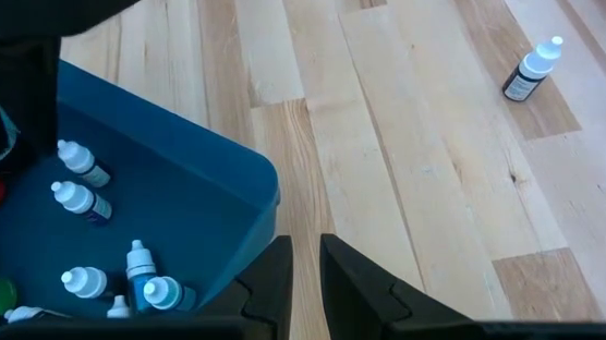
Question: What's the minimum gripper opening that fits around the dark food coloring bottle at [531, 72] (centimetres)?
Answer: 1.8 cm

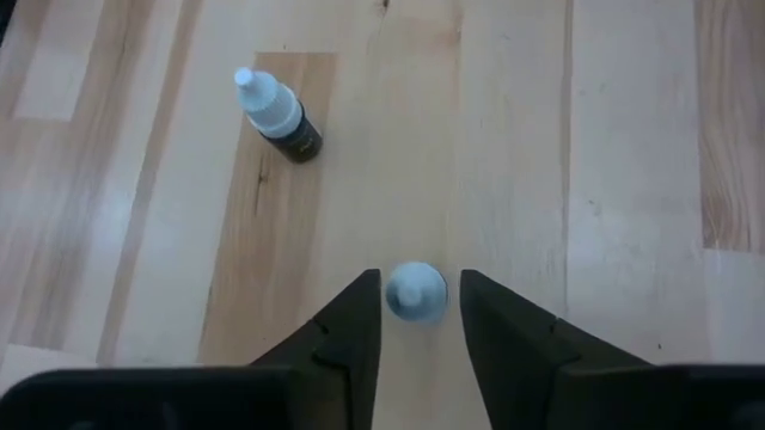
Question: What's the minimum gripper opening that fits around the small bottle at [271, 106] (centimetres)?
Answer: 1.7 cm

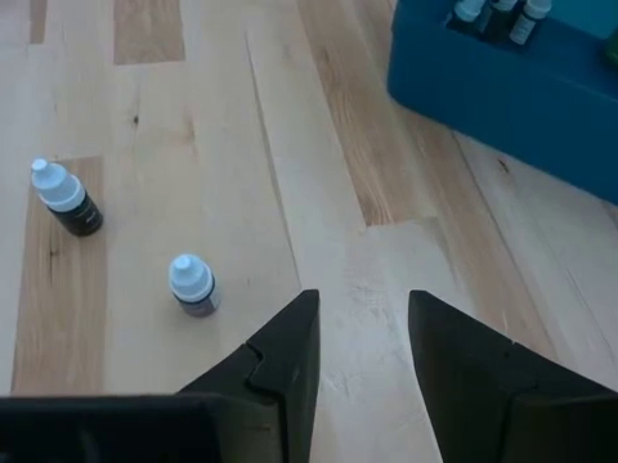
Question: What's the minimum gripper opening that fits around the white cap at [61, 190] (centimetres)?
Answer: 1.6 cm

